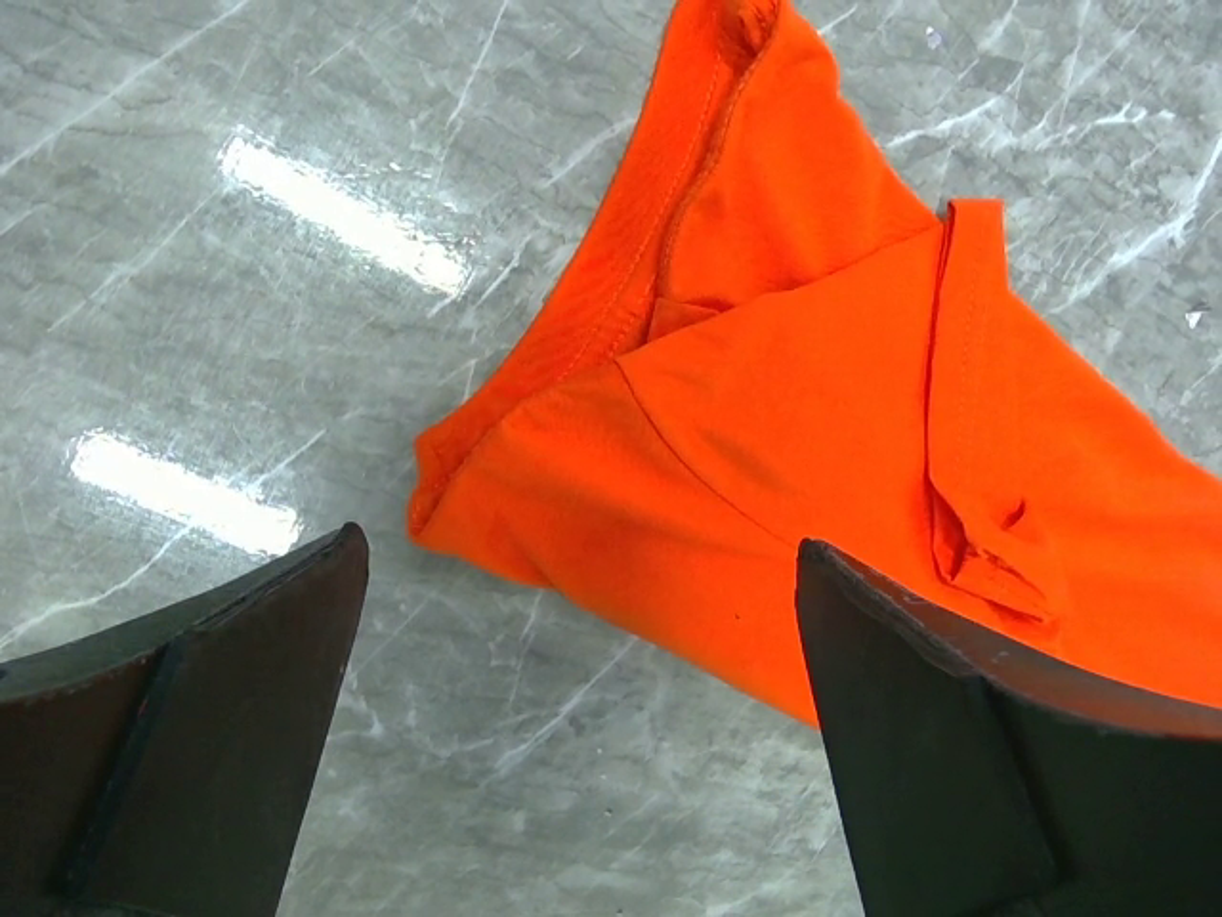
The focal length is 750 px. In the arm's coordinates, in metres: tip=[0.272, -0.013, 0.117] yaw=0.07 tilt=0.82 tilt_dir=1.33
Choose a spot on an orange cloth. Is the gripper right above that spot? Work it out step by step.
Orange cloth: at (774, 358)
Where the gripper would land: (504, 491)
Offset right in the image ≈ 0.088 m
Offset up in the image ≈ 0.042 m
Image right, in the arm's axes = (cos(yaw), sin(yaw)) = (cos(0.07), sin(0.07)) = (0.998, 0.070)
Image up, in the arm's axes = (-sin(yaw), cos(yaw)) = (-0.070, 0.998)
Move = offset right * image right + offset up * image up = 0.088 * (0.998, 0.070) + 0.042 * (-0.070, 0.998) = (0.085, 0.048) m
New position = tip + move = (0.272, -0.013) + (0.085, 0.048) = (0.357, 0.035) m
Distance to move = sqrt(0.085^2 + 0.048^2) = 0.098 m
Lined up (within 0.02 m)? 0.098 >= 0.02, so no
